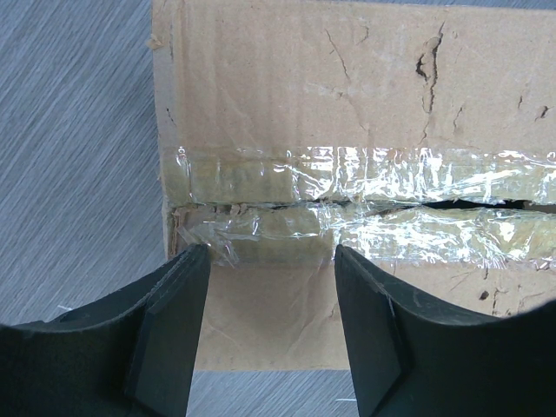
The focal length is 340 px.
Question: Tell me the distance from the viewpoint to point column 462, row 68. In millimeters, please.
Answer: 137

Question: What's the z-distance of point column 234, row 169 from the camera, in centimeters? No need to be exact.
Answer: 14

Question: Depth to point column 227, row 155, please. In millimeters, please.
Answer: 138

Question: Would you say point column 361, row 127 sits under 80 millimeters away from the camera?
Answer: No

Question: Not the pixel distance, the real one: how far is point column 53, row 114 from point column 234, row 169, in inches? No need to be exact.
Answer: 7

